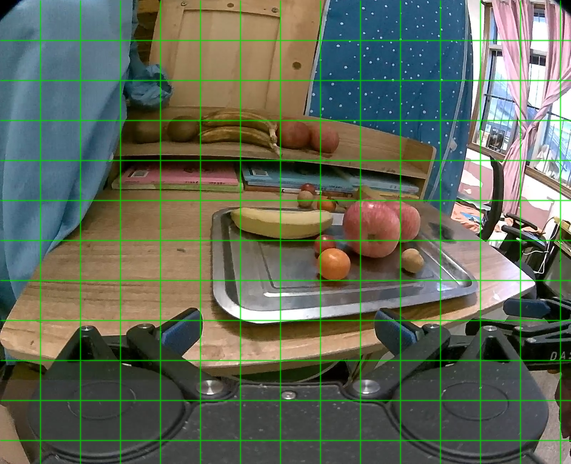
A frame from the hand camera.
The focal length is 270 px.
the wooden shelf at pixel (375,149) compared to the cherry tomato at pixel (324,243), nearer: The cherry tomato
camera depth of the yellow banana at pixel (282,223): 30.0 centimetres
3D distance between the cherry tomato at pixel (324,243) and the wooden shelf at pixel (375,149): 44.1 centimetres
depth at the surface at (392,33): 45.5 centimetres
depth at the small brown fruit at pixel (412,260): 28.4 centimetres
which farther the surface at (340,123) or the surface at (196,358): The surface at (340,123)
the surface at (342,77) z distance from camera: 51.4 centimetres
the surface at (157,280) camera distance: 21.6 centimetres
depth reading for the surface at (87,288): 18.4 centimetres
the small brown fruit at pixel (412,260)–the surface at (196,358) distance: 24.5 centimetres
